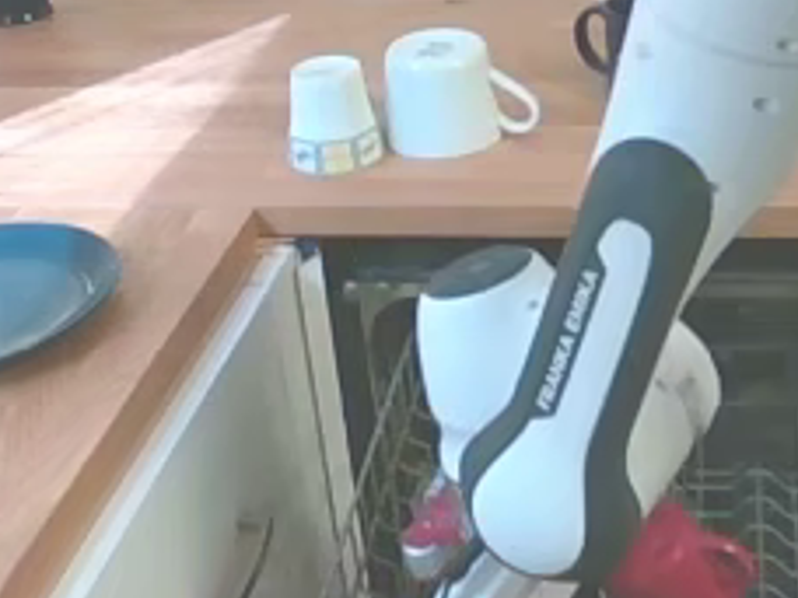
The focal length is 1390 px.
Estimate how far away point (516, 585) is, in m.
0.85
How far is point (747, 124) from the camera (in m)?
0.64
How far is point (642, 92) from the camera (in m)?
0.66
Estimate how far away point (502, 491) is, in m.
0.71
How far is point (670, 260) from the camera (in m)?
0.65
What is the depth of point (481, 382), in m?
0.80
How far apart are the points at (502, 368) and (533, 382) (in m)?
0.11
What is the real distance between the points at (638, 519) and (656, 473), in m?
0.03
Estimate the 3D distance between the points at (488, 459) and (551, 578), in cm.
6.9
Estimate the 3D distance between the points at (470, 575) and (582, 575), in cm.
14.1
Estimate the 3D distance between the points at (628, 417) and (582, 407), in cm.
2.3
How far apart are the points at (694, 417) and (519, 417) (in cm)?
12.6
